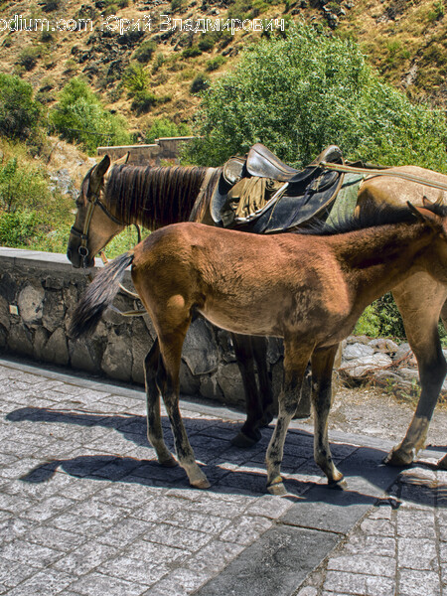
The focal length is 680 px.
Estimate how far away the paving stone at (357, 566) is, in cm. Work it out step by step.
Endpoints: (328, 562), (395, 566)
Physical size ≈ 37.5 cm
Size in pixels = sqrt((395 - 328)^2 + (566 - 562)^2) = 67 px
Depth = focal length * physical size / size in pixels = 680 * 37.5 / 67 = 380.6 cm
